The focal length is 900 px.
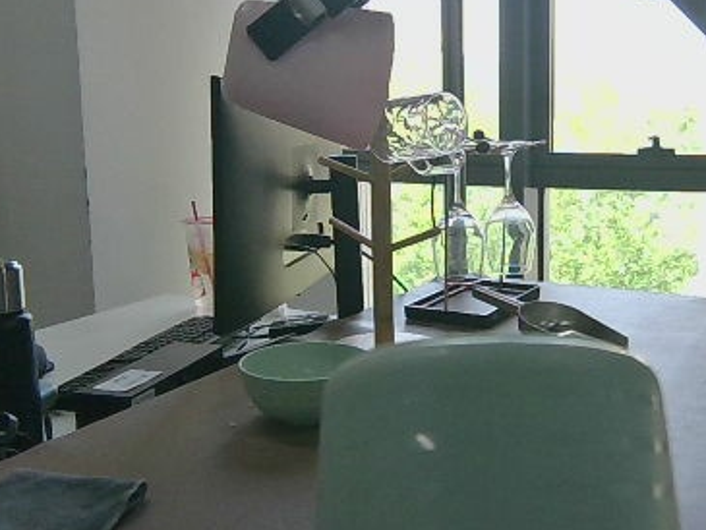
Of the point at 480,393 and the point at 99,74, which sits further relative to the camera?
the point at 99,74

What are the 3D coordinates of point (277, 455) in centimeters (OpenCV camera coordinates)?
(-6.7, 17.2, 83.0)

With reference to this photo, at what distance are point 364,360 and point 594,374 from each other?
33 millimetres

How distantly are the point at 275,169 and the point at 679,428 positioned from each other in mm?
650

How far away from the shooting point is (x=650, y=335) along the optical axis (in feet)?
3.820

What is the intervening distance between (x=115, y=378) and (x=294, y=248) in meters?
0.310

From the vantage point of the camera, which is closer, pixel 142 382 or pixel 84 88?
pixel 142 382

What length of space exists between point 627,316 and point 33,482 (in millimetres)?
821

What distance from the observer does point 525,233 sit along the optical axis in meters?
1.458

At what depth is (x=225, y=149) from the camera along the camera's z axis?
1.100m

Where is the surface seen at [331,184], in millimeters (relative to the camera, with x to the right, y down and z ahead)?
(-31, -119, 1331)

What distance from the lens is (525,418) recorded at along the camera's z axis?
12.0 cm

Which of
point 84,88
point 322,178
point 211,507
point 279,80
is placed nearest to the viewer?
point 279,80

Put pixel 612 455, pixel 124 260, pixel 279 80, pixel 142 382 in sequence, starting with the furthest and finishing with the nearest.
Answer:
pixel 124 260 > pixel 142 382 > pixel 279 80 > pixel 612 455

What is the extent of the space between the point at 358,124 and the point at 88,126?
2185 mm

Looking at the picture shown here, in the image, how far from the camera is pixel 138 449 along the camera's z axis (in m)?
0.857

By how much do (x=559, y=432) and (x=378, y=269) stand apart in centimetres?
96.7

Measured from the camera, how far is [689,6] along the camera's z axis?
48.3 centimetres

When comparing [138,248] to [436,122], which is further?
[138,248]

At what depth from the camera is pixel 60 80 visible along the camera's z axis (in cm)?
248.4

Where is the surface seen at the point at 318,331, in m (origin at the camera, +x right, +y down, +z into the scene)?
(-0.046, 0.090, 1.229)

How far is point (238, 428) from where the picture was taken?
2.956ft

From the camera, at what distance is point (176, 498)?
754 millimetres
